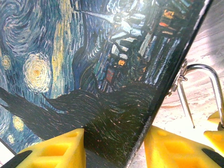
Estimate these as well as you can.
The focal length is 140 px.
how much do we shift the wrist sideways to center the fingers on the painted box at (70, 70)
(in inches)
left: 1.2
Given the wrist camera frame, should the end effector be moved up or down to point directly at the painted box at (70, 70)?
up
